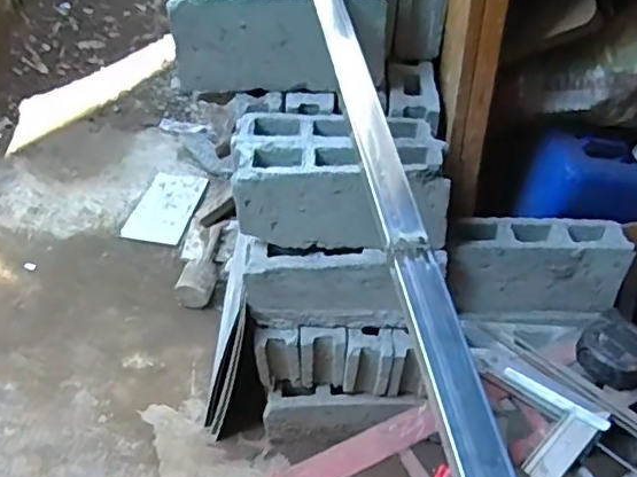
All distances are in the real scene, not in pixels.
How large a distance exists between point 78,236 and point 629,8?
5.660ft

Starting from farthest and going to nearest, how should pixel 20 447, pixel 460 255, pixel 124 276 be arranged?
1. pixel 124 276
2. pixel 20 447
3. pixel 460 255

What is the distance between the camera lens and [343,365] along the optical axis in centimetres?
143.4

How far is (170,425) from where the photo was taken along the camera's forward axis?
1.65 m

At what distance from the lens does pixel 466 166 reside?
1269 millimetres

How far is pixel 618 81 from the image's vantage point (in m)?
1.26

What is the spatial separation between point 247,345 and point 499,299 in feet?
1.83

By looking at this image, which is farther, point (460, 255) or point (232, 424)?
point (232, 424)

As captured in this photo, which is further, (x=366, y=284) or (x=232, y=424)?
(x=232, y=424)

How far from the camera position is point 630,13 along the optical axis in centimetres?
130.5

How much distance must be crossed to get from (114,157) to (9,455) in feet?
4.00

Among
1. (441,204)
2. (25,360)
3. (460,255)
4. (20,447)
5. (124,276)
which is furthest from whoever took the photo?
(124,276)

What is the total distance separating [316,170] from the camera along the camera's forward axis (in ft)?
3.74

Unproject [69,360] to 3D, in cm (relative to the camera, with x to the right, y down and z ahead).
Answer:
(-70.0, 34.5, 180.8)

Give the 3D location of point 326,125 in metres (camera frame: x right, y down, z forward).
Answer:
(0.016, -0.217, 1.265)

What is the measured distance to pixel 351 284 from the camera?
127.9 centimetres

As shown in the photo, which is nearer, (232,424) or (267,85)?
(267,85)

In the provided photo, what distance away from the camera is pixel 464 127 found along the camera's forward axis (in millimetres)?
1238

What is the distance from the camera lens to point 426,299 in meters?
0.69

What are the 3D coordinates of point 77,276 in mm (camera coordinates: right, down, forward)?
(-751, 122, 2025)

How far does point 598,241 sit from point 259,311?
2.314ft

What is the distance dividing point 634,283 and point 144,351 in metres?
1.30

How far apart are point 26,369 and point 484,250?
4.192 ft
